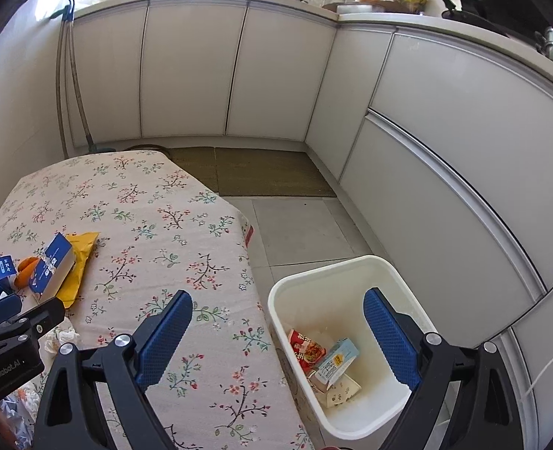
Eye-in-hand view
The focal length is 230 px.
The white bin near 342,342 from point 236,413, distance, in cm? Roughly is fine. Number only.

30

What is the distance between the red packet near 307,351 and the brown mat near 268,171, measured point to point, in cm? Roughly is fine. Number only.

77

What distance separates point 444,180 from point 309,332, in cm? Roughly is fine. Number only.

47

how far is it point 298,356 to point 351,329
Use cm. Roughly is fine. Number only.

12

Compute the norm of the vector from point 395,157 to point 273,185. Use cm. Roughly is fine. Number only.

50

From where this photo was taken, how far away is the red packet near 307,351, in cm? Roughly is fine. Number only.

41

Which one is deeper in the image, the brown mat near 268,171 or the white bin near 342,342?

brown mat

